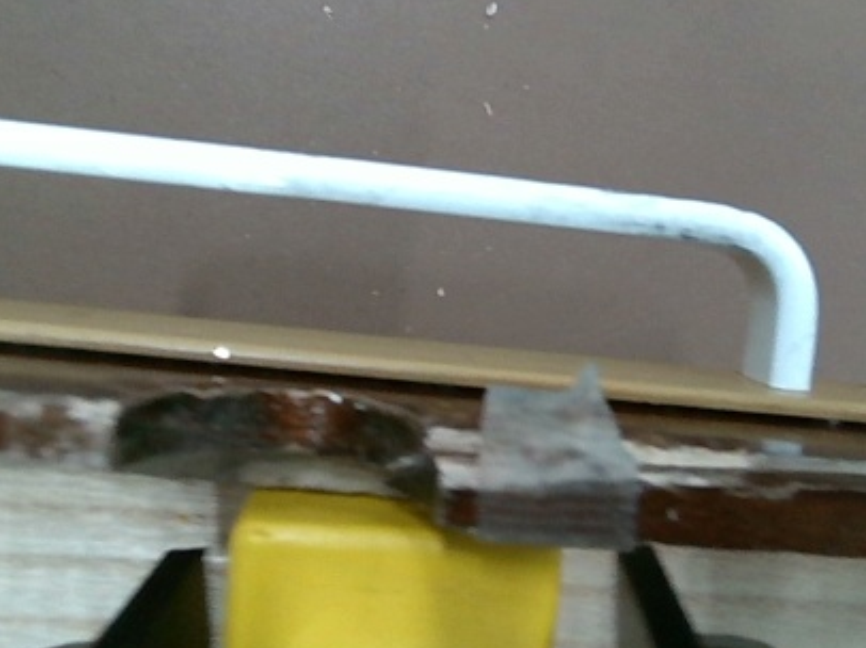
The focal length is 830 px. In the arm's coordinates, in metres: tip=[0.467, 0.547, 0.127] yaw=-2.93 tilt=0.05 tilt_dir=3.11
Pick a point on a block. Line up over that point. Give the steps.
Block: pixel (387, 632)
Where the gripper would land: (411, 572)
Gap right in the picture ≈ -0.004 m
Gap up in the picture ≈ 0.012 m (measured in the arm's xy plane; from this camera angle, the point appears below the landing spot)
Picture right, in the arm's axes = (cos(yaw), sin(yaw)) = (cos(-2.93), sin(-2.93)) = (-0.978, -0.210)
Picture up, in the arm's axes = (-sin(yaw), cos(yaw)) = (0.210, -0.978)
Move = gap right × picture right + gap up × picture up = -0.004 × (-0.978, -0.210) + 0.012 × (0.210, -0.978) = (0.006, -0.011) m
Goal = tip + move = (0.467, 0.547) + (0.006, -0.011) = (0.473, 0.536) m
Distance to move = √(0.006² + (-0.011)²) = 0.013 m
Lined up to begin with (within 0.02 m)? 0.013 < 0.02, so yes
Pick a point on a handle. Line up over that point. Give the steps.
Handle: pixel (312, 184)
Where the gripper would land: (411, 572)
Gap right in the picture ≈ -0.014 m
Gap up in the picture ≈ 0.077 m
Picture right, in the arm's axes = (cos(yaw), sin(yaw)) = (cos(-2.93), sin(-2.93)) = (-0.978, -0.210)
Picture up, in the arm's axes = (-sin(yaw), cos(yaw)) = (0.210, -0.978)
Move = gap right × picture right + gap up × picture up = -0.014 × (-0.978, -0.210) + 0.077 × (0.210, -0.978) = (0.030, -0.072) m
Goal = tip + move = (0.467, 0.547) + (0.030, -0.072) = (0.497, 0.475) m
Distance to move = √(0.030² + (-0.072)²) = 0.078 m
Lined up to begin with (within 0.02 m)? 0.078 ≥ 0.02, so no
